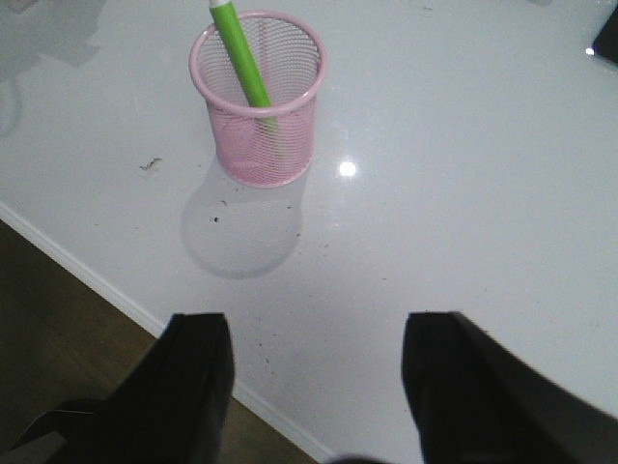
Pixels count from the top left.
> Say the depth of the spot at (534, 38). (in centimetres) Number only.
46.5
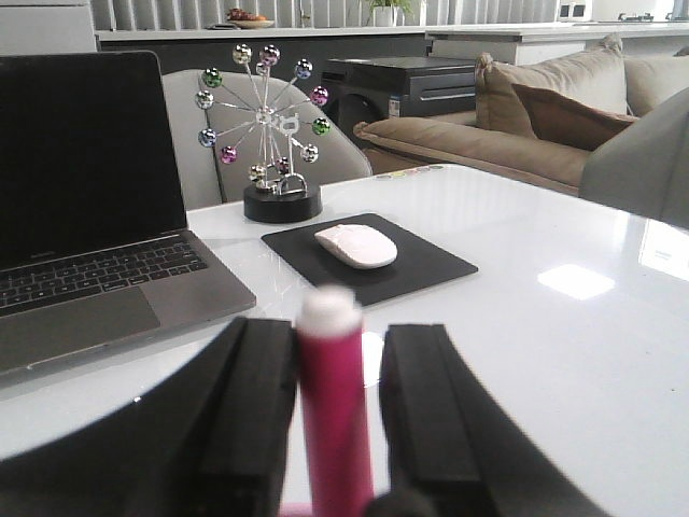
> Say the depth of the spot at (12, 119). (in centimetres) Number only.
51.8
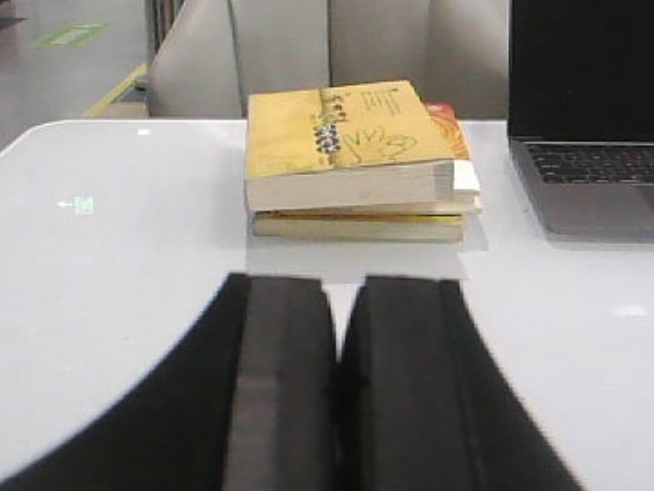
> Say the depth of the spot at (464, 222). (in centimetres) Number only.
64.2
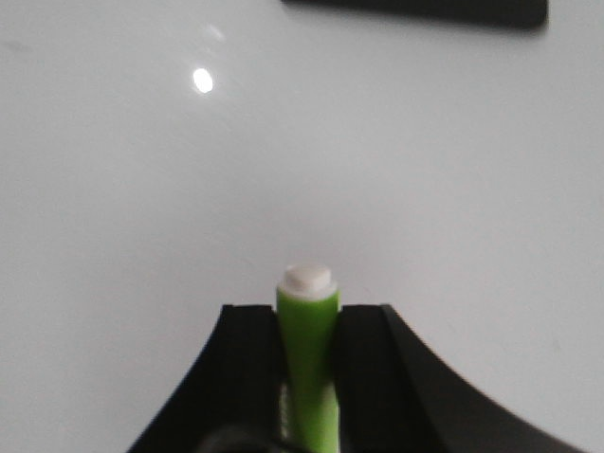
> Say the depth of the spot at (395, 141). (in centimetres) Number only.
28.1
